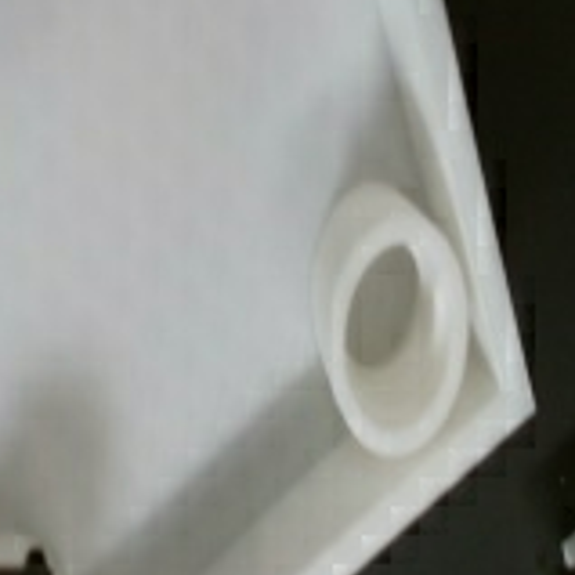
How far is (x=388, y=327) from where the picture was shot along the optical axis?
0.163 m

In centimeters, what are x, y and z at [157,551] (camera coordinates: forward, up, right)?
(16.0, -4.2, -3.7)

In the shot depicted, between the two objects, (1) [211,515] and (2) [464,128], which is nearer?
(2) [464,128]

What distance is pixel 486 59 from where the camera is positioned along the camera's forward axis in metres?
0.160

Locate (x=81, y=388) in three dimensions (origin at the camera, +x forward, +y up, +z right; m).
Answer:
(0.153, -0.016, -0.056)

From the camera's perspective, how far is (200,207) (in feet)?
0.499

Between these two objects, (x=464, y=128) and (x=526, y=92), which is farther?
(x=526, y=92)

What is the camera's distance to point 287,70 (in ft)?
0.494

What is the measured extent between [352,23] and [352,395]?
0.055 m

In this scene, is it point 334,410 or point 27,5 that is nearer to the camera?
point 27,5

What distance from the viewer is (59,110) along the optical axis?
14.3cm

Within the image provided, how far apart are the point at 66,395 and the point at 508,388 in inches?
4.53

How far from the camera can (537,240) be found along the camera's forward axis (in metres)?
0.170

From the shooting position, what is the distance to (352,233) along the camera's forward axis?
0.140 metres

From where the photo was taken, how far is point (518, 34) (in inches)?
6.30

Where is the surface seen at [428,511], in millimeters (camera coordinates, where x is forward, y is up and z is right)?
(179, -39, 43)

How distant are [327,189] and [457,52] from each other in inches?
1.60

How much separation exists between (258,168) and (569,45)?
0.287 ft

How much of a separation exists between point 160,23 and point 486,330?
0.093 metres

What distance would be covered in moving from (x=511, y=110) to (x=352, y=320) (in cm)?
5.4

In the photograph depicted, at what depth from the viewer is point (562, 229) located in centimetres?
17.1
